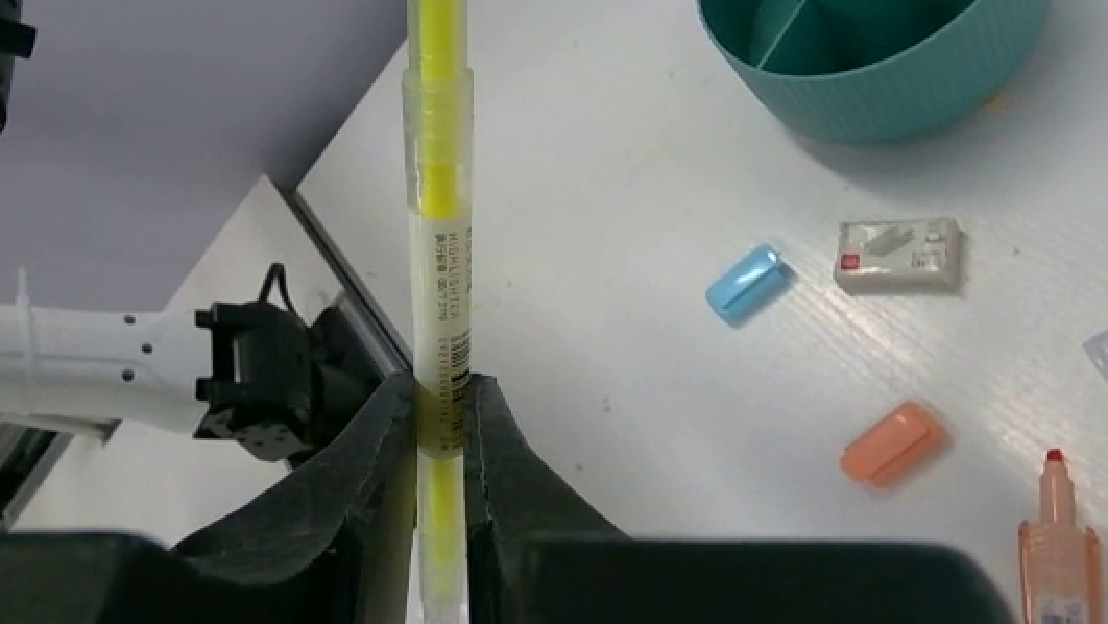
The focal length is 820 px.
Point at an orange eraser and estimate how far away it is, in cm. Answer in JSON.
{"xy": [906, 437], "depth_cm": 37.0}
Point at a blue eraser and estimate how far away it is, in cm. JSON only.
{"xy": [758, 276], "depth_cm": 43.9}
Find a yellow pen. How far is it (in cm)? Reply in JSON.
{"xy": [439, 82], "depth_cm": 10.9}
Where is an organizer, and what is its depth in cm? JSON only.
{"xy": [887, 72], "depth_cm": 35.2}
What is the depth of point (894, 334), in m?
0.399
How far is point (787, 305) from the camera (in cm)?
43.7
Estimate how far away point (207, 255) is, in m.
0.804
